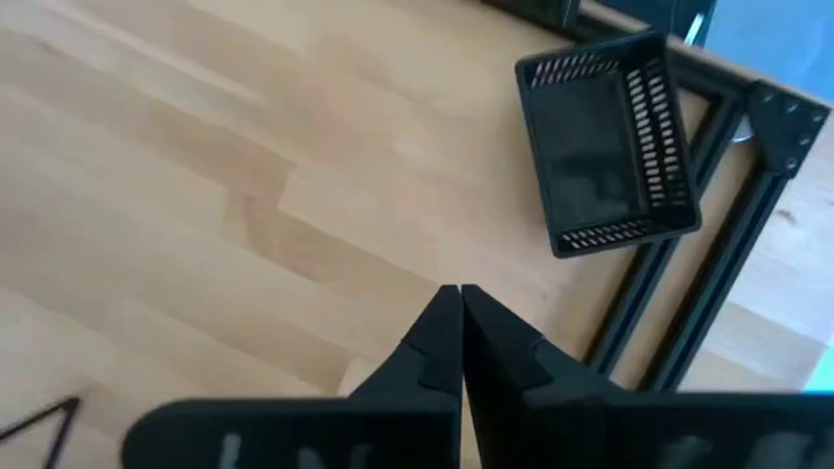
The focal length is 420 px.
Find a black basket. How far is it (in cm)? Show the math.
Pixel: (597, 90)
Edges: (589, 46), (629, 244)
Size in the image = sqrt((629 - 589)^2 + (244 - 46)^2) = 202 px
Real size ≈ 15.9 cm
Depth = focal length * real size / size in the image = 420 * 15.9 / 202 = 33.1 cm
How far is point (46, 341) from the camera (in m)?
0.423
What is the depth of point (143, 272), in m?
0.412
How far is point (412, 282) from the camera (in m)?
0.391
